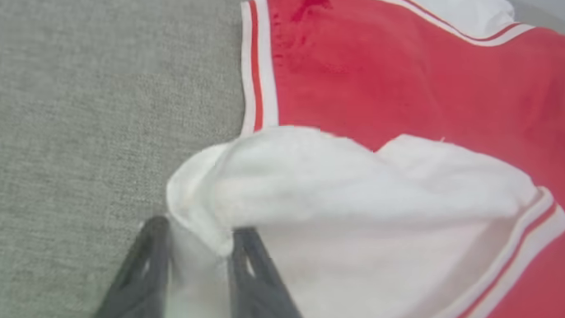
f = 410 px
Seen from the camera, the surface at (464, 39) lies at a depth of 0.250 m.
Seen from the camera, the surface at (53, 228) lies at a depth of 0.112 m.
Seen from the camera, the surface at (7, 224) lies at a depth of 0.107 m.
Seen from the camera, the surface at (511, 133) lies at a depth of 0.225 m.
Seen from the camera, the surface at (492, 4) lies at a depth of 0.299 m.
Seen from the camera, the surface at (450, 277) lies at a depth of 0.135 m.
